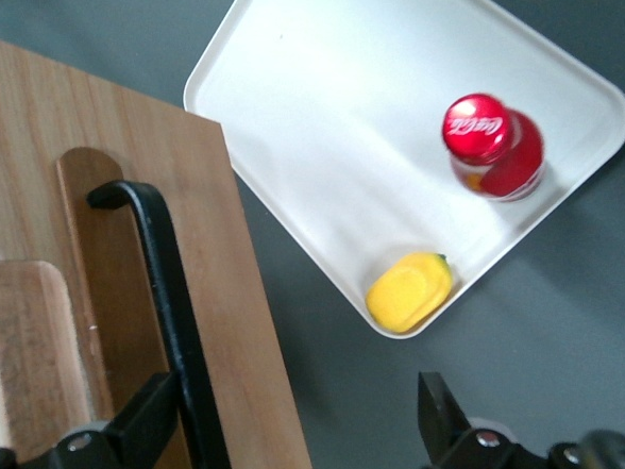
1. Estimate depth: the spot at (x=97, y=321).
0.15m
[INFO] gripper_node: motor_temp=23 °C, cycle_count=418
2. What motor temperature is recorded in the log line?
23 °C
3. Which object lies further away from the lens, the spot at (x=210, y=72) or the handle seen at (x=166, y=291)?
The spot at (x=210, y=72)
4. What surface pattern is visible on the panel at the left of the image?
The panel displays a light brown wood grain.
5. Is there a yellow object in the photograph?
Yes, there is.
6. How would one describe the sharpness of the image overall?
Slightly soft
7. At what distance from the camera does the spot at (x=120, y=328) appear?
0.15m
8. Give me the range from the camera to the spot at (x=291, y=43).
0.42m
